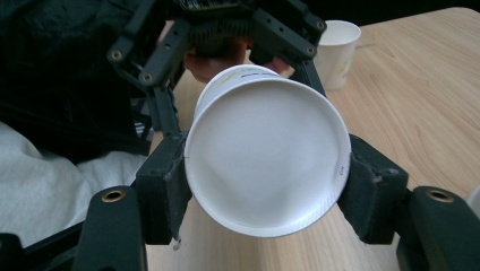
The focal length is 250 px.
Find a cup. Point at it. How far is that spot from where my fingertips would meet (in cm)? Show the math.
Where the fingertips would meet: pixel (258, 149), depth: about 11.2 cm
Cup: pixel (266, 164), depth: about 8.1 cm
Ahead = object depth - fingertip depth = 8.1 - 11.2 = -3.1 cm
Right of the fingertips: about 0.0 cm
Down from the fingertips: about 0.3 cm
Total distance = sqrt(ahead^2 + right^2 + down^2) = sqrt((-3.1)^2 + 0.0^2 + 0.3^2) = 3.1 cm
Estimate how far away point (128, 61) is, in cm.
14.6
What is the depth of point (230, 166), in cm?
8.1
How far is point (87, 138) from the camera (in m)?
0.334
